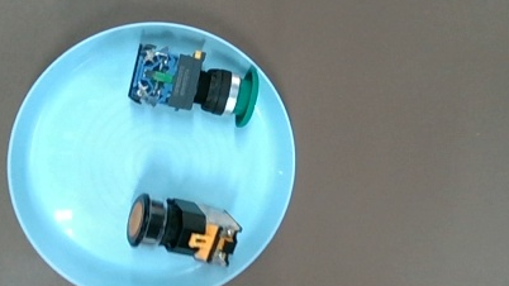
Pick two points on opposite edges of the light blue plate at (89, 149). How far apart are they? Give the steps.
True size ≈ 18.5 cm
Edges: (8, 163), (294, 163)
Size in pixels = 294 − 8 = 286 px
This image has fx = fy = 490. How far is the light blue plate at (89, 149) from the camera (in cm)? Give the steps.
Distance = focal length × true size ÷ size in pixels = 490 × 18.5 ÷ 286 = 31.7 cm
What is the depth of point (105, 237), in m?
0.33
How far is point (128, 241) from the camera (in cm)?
31.0
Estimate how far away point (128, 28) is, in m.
0.30
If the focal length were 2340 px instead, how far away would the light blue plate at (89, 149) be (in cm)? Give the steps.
Distance = focal length × true size ÷ size in pixels = 2340 × 18.5 ÷ 286 = 151.4 cm
